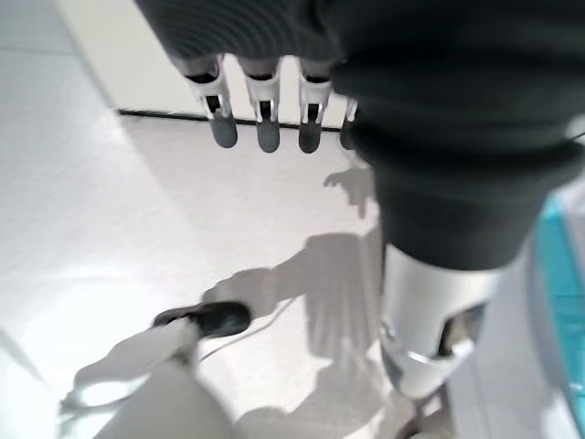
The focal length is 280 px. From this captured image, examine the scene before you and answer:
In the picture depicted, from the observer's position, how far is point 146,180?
0.630m

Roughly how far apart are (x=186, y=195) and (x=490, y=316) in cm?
63.9

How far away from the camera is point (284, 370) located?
59.9 centimetres

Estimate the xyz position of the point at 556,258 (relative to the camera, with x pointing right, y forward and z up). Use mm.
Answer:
(354, 373, -24)

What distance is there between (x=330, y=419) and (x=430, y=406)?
0.774 ft

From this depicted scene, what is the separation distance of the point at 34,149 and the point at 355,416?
0.888 m

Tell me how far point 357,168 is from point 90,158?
2.037 feet

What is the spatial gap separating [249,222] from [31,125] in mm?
508

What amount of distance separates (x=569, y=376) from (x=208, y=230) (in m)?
0.636

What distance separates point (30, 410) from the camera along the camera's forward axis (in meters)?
0.503

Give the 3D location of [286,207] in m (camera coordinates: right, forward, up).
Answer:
(-0.003, 0.676, 0.082)

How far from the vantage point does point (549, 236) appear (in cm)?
38.0

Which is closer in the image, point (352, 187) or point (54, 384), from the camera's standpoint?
point (54, 384)

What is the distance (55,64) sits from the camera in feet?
2.123

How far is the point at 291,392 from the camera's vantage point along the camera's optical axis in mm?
592

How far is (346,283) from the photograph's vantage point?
663mm

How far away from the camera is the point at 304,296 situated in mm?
639

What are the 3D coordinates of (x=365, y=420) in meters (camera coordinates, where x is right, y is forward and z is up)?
(0.166, 0.606, -0.386)

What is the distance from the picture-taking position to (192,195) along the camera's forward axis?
0.642 metres
